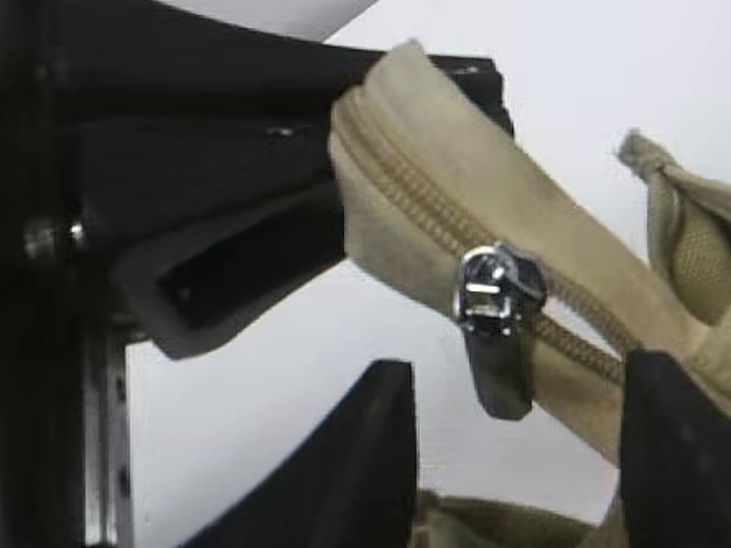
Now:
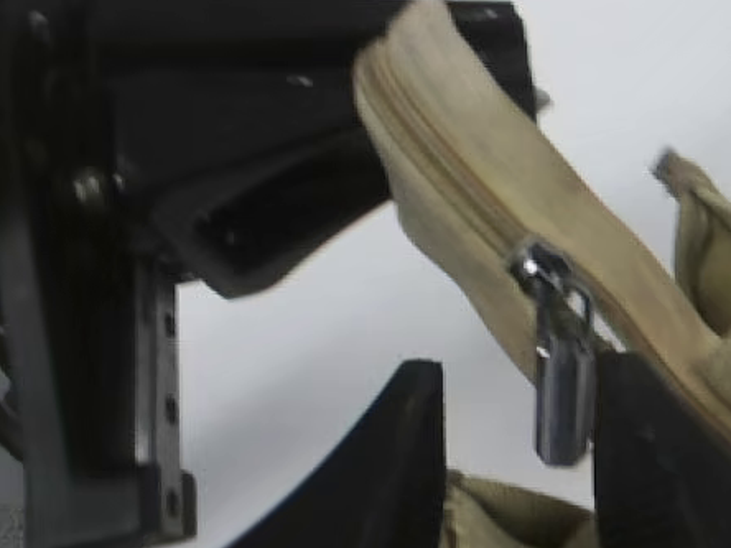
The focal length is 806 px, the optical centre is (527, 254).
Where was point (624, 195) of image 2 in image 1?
hidden
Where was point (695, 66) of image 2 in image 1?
[615, 123]
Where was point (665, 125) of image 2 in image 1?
[592, 180]
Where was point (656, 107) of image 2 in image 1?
[580, 164]
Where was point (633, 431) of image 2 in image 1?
on the gripper
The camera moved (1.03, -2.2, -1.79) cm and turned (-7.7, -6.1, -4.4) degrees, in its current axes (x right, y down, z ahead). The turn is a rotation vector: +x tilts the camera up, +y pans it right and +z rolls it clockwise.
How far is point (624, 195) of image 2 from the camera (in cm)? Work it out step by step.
Match in image 1: hidden, so can't triangulate
Depth by eye ≈ 40.2 cm
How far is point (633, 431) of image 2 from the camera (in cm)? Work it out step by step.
Match in image 1: it moves with the camera, so can't triangulate
Depth by eye ≈ 9.4 cm
